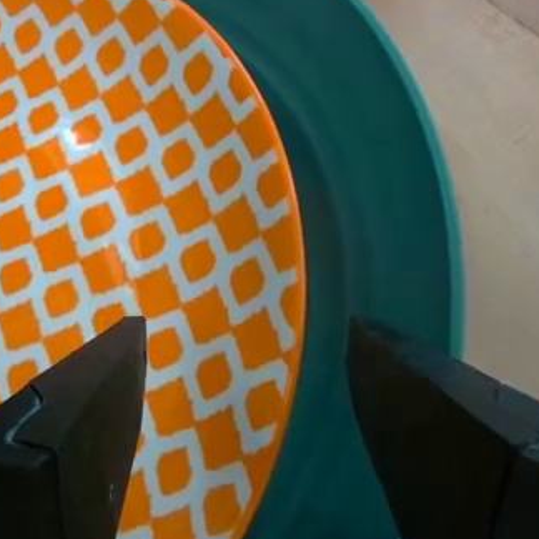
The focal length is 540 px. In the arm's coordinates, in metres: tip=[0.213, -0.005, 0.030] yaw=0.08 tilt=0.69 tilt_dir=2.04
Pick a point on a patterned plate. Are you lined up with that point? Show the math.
Patterned plate: at (25, 100)
Going straight down, the gripper lands at: (294, 350)
Offset right in the picture ≈ -0.083 m
Offset up in the picture ≈ 0.081 m
Picture right, in the arm's axes = (cos(yaw), sin(yaw)) = (cos(0.08), sin(0.08)) = (0.997, 0.080)
Picture up, in the arm's axes = (-sin(yaw), cos(yaw)) = (-0.080, 0.997)
Move = offset right × picture right + offset up × picture up = -0.083 × (0.997, 0.080) + 0.081 × (-0.080, 0.997) = (-0.089, 0.074) m
Target = tip + move = (0.213, -0.005) + (-0.089, 0.074) = (0.124, 0.069) m
Distance to move = √((-0.089)² + 0.074²) = 0.116 m
Lined up (within 0.02 m)? 0.116 ≥ 0.02, so no
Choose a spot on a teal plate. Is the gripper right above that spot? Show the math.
Teal plate: at (300, 27)
Going straight down, the gripper lands at: (294, 350)
Offset right in the picture ≈ 0.007 m
Offset up in the picture ≈ 0.087 m
Picture right, in the arm's axes = (cos(yaw), sin(yaw)) = (cos(0.08), sin(0.08)) = (0.997, 0.080)
Picture up, in the arm's axes = (-sin(yaw), cos(yaw)) = (-0.080, 0.997)
Move = offset right × picture right + offset up × picture up = 0.007 × (0.997, 0.080) + 0.087 × (-0.080, 0.997) = (0.000, 0.087) m
Target = tip + move = (0.213, -0.005) + (0.000, 0.087) = (0.213, 0.082) m
Distance to move = √(0.000² + 0.087²) = 0.087 m
Lined up (within 0.02 m)? 0.087 ≥ 0.02, so no
